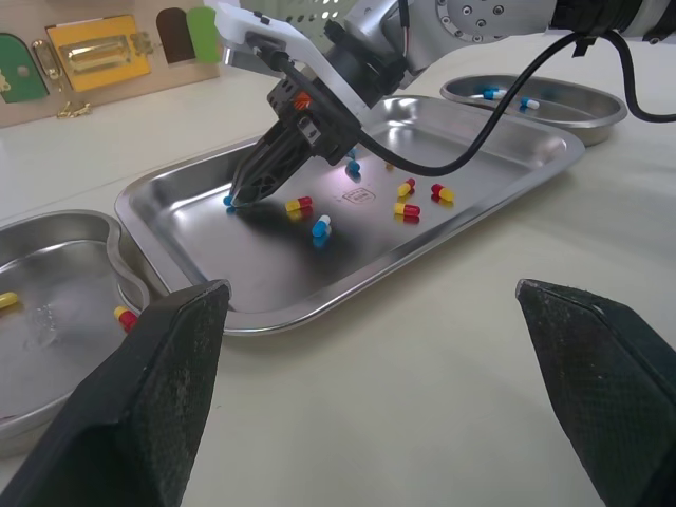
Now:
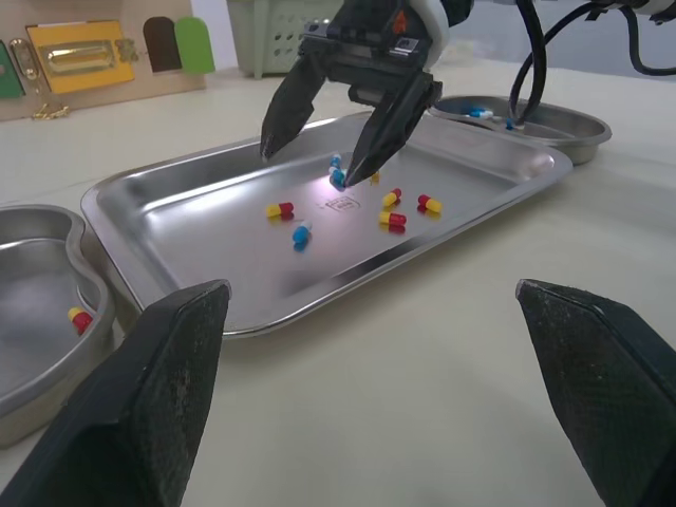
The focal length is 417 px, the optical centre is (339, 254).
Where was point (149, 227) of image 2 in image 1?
[178, 226]
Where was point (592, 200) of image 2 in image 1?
[605, 183]
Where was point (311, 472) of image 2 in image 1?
[338, 452]
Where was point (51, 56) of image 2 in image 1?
[71, 55]
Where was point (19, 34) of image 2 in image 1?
[40, 35]
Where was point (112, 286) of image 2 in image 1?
[151, 286]
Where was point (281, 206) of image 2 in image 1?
[300, 200]
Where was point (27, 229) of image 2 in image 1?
[69, 232]
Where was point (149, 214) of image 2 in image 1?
[177, 213]
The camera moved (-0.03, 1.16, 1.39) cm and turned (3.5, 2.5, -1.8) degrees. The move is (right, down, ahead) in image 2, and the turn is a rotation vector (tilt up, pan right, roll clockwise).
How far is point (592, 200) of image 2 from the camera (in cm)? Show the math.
In image 1: (605, 183)
Lens distortion: small
With the camera's turn undone = (605, 183) rotated by (-3.5, -2.5, 1.8) degrees = (580, 218)
Disparity in y = 218 - 200 = 18 px
Pixels from centre = 218 - 254 = -36 px
Depth = (focal length * move down - pixels from centre * move ahead) / disparity = (417 * 1.16 - (-36) * 1.39) / 18 = (483.72 - (-50.04)) / 18 = 533.76 / 18 = 29.7 cm
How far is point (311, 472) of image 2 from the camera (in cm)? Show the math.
In image 1: (338, 452)
Lens distortion: small
With the camera's turn undone = (338, 452) rotated by (-3.5, -2.5, 1.8) degrees = (313, 484)
Disparity in y = 484 - 472 = 12 px
Pixels from centre = 484 - 254 = 230 px
Depth = (focal length * move down - pixels from centre * move ahead) / disparity = (417 * 1.16 - 230 * 1.39) / 12 = (483.72 - 319.7) / 12 = 164.02 / 12 = 13.7 cm
